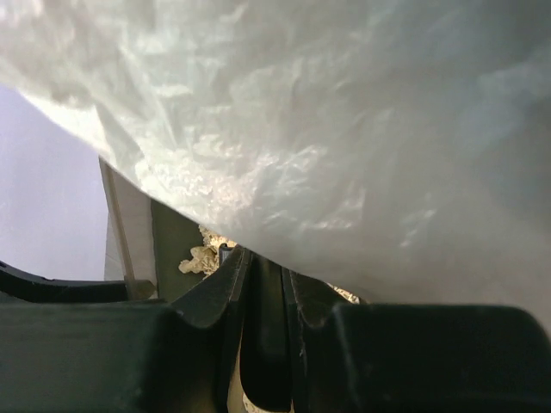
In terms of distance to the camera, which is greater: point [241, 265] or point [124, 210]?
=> Point [124, 210]
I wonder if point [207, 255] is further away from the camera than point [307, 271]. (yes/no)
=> Yes
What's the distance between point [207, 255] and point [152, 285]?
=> 0.05 metres
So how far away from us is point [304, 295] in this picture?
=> 0.09 metres
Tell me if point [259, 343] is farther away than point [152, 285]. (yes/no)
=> No
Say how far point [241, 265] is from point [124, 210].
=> 0.21 metres
